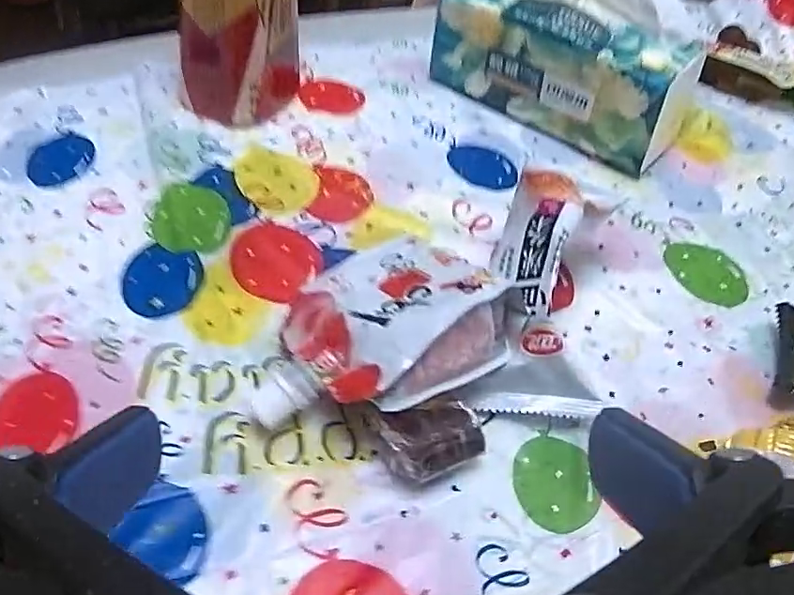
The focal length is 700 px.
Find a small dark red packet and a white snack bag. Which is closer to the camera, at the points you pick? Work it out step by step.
Small dark red packet: at (427, 438), depth ≈ 24.3 cm
White snack bag: at (534, 258), depth ≈ 28.0 cm
Compare the depths: 24.3 < 28.0
Answer: small dark red packet
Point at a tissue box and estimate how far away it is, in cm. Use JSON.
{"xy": [562, 63], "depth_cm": 39.7}
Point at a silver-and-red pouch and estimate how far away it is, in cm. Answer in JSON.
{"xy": [395, 334], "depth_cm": 25.2}
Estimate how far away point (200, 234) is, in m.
0.34
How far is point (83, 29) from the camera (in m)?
1.94
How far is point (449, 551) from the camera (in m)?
0.23
